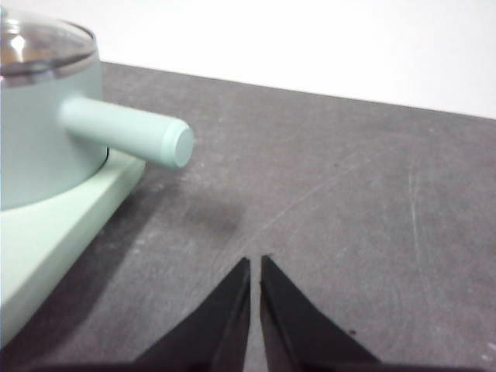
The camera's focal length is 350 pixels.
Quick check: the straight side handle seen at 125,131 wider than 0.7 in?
Yep.
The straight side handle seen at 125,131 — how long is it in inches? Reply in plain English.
The longest measurement of the straight side handle seen at 125,131 is around 3.4 in.
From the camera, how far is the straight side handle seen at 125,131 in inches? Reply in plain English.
In camera coordinates, the straight side handle seen at 125,131 has a depth of 8.5 in.
